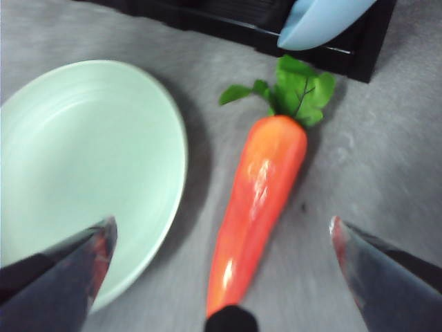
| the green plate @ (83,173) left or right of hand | Left |
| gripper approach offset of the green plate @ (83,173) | 0.130 m |
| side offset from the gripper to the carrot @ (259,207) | 0.021 m to the right |
